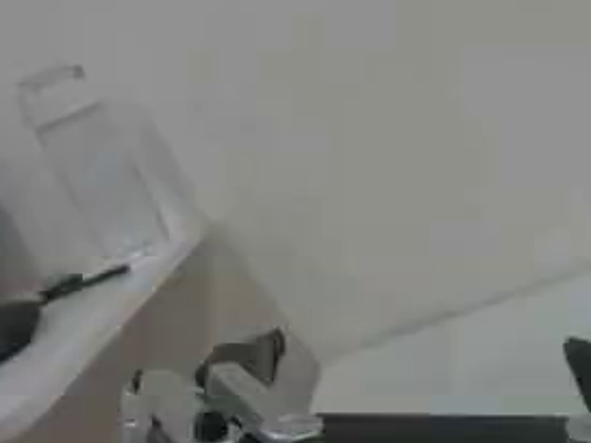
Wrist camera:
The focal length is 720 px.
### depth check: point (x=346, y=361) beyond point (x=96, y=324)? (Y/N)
Y

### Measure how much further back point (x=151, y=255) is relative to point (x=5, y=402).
approximately 8.6 inches

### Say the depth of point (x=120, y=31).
approximately 30.4 inches

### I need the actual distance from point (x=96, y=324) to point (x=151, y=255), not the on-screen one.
approximately 5.7 inches

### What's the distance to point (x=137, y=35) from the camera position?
approximately 30.2 inches

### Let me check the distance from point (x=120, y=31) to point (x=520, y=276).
approximately 19.7 inches

